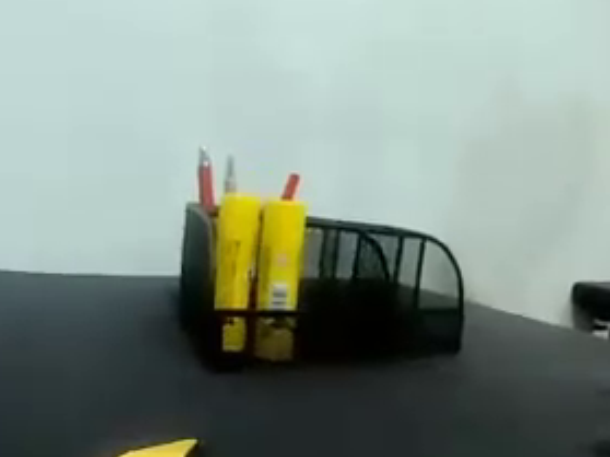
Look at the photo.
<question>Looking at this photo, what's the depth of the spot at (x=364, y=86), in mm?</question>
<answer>Maybe 691mm.</answer>
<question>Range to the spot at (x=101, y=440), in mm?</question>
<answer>183mm.</answer>
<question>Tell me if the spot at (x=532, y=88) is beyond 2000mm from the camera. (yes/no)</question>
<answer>no</answer>
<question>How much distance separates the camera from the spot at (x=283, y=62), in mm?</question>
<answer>Looks like 620mm.</answer>
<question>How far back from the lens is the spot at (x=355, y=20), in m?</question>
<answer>Approximately 0.664m.</answer>
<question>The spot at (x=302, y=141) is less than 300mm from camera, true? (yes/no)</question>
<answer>no</answer>
